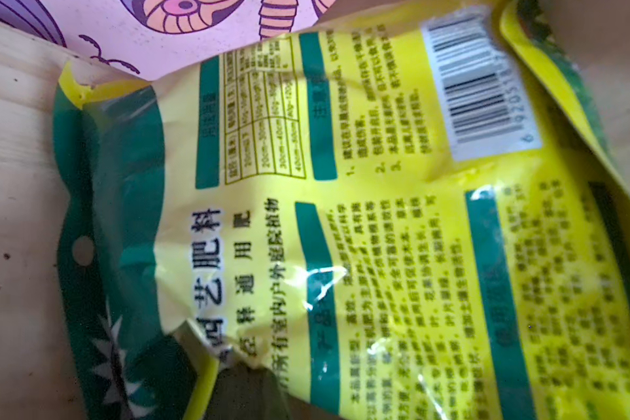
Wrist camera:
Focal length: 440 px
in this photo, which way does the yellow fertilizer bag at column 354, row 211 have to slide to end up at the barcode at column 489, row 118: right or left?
right
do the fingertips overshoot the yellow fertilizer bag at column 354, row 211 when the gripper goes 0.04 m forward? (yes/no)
yes
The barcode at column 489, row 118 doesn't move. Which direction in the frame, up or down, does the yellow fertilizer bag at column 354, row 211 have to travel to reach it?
up
